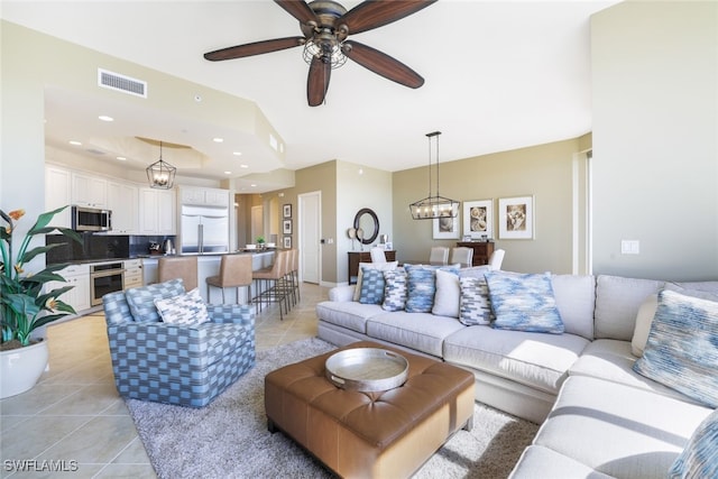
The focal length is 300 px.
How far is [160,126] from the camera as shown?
3490mm

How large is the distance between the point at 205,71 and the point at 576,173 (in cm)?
583

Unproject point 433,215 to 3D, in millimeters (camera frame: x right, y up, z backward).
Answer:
(1357, 429, -5449)

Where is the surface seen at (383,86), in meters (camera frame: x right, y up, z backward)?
(0.27, 1.73, -3.40)

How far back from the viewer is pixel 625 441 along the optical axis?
3.58 feet

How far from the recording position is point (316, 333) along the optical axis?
3.65 meters

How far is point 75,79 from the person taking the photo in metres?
2.67

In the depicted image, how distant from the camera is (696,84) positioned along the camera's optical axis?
6.81 feet

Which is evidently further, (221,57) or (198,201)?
(198,201)

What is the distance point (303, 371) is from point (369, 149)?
16.3 feet

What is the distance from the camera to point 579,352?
1.93 metres

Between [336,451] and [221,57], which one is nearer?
[336,451]

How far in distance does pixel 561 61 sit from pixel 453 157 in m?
3.67

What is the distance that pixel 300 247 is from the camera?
7672mm

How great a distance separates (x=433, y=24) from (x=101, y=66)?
302 centimetres

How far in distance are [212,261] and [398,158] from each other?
14.3 feet

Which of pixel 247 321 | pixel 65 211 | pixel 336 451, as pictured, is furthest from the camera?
pixel 65 211

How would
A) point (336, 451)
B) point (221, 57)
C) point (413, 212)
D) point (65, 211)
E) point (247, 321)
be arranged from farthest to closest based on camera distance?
point (413, 212), point (65, 211), point (247, 321), point (221, 57), point (336, 451)

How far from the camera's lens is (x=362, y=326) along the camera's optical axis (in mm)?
2889

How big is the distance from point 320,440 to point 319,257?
5911mm

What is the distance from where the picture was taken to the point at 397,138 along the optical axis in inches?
208

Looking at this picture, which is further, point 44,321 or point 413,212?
point 413,212

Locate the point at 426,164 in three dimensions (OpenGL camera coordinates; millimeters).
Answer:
(1637, 1813, -7227)
